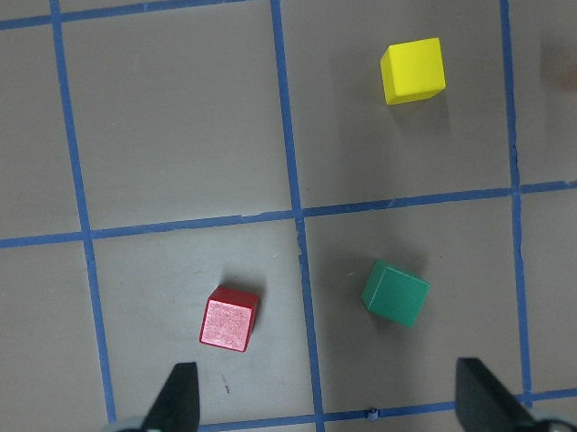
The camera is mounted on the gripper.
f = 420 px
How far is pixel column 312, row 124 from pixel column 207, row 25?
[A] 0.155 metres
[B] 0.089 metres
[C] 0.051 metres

A

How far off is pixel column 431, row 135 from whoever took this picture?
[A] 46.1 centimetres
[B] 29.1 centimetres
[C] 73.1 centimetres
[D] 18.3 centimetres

A

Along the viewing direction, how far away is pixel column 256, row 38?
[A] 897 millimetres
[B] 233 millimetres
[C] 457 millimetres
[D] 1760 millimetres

C

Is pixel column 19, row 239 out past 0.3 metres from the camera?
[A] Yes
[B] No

A

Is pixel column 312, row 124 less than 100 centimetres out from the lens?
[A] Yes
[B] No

A

